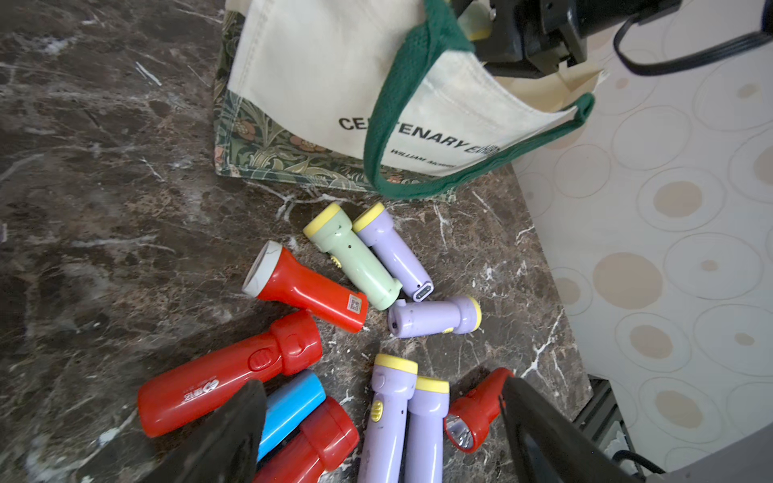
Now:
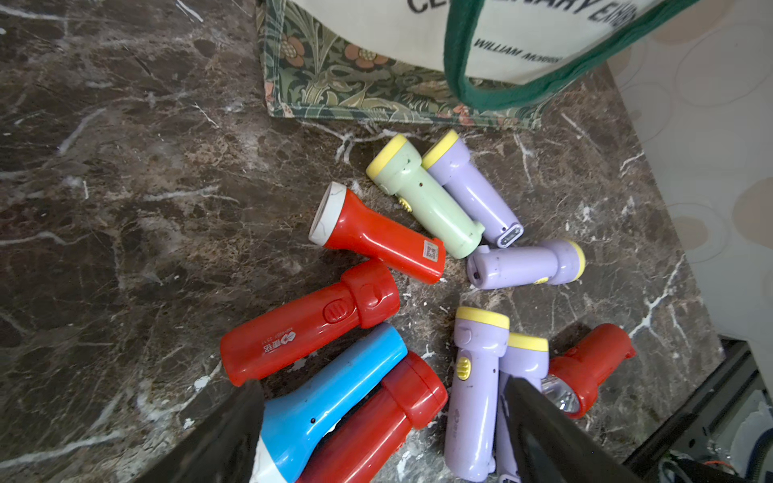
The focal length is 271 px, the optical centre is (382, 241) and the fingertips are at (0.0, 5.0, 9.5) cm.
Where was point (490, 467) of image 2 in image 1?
out of view
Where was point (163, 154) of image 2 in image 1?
[101, 202]
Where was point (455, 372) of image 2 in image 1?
[370, 414]
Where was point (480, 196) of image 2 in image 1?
[401, 257]
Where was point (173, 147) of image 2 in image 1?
[112, 196]
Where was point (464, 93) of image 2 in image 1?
[378, 187]
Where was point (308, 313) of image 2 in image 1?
[233, 362]
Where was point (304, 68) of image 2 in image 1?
[254, 142]
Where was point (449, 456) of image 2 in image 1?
out of view
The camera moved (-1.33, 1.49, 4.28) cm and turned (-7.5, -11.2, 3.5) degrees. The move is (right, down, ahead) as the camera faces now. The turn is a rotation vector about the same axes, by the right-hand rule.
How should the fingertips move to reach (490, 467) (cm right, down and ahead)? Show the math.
Match in image 1: out of view, so can't triangulate
Depth by eye ≈ 21.4 cm
Right of the camera ≈ 8.5 cm
Down from the camera ≈ 16.7 cm
From the fingertips = (right, down, depth) - fingertips = (8.5, 16.7, 21.4) - (0.0, 5.0, 9.5) = (8.5, 11.7, 11.9) cm
Between the fingers? no
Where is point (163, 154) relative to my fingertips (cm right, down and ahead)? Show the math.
Match in image 1: (101, 202)
Lens distortion: small, but non-square pixels can throw off triangulation
Depth by eye ≈ 20.4 cm
Right of the camera ≈ -16.5 cm
Down from the camera ≈ -6.1 cm
From the fingertips = (right, down, depth) - fingertips = (-16.5, -6.1, 20.4) - (0.0, 5.0, 9.5) = (-16.5, -11.1, 10.9) cm
Between the fingers? no
